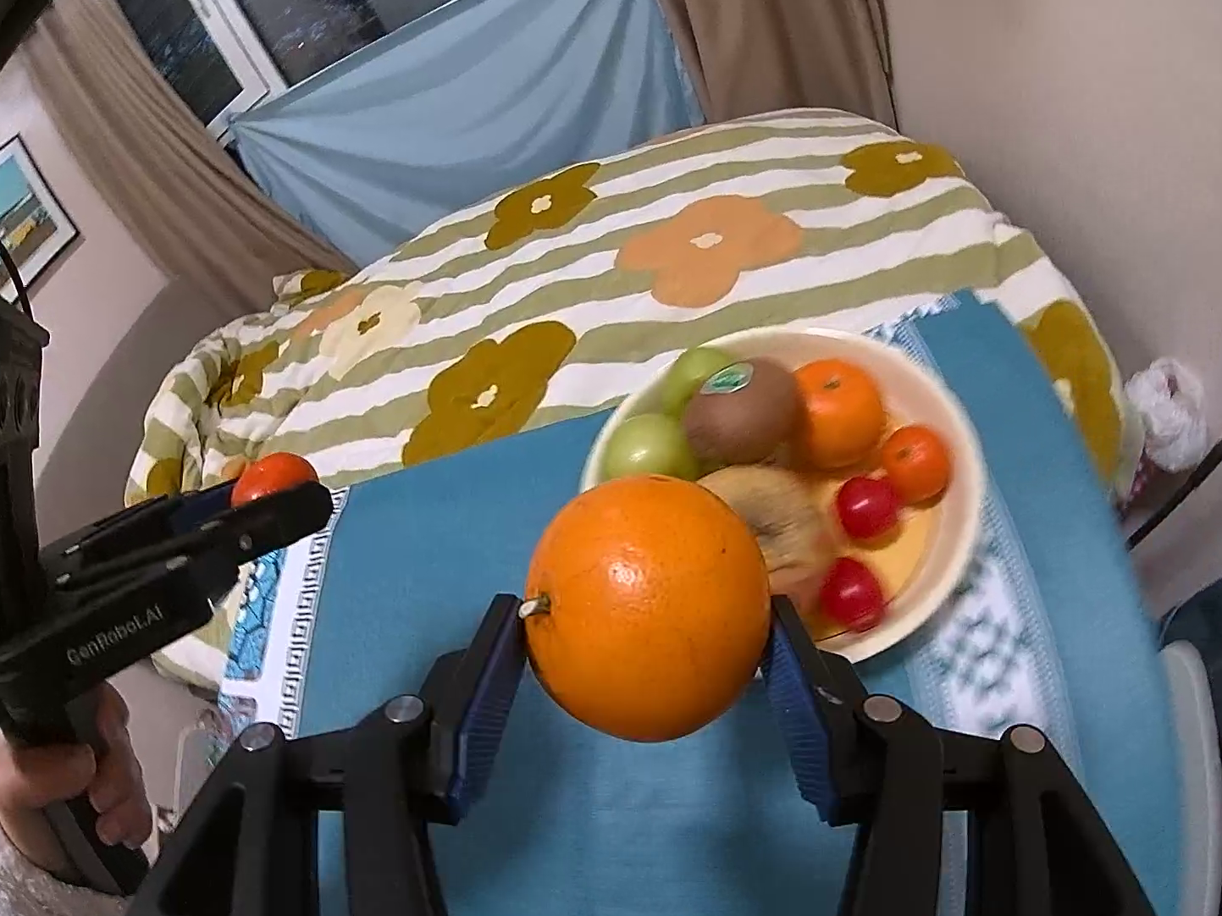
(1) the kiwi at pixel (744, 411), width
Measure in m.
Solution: 0.053 meters.
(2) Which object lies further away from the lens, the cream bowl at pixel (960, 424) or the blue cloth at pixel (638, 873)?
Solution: The cream bowl.
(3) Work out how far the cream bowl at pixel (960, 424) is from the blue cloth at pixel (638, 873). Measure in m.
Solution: 0.262 meters.
